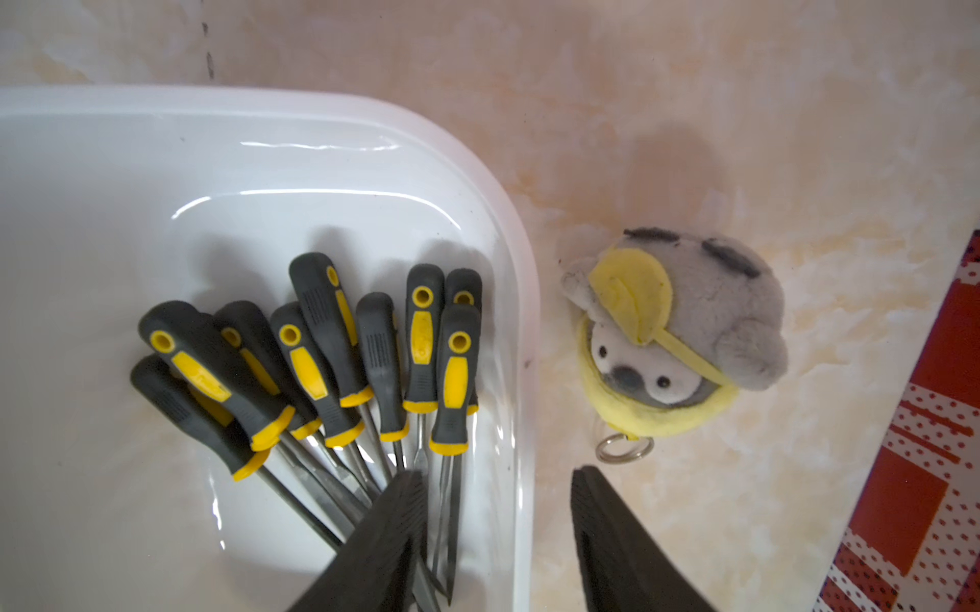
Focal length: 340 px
Query: Tell me how far the end effector's fingertips are from the yellow-grey toy at pixel [679, 298]. [millimeters]
Result: 80 mm
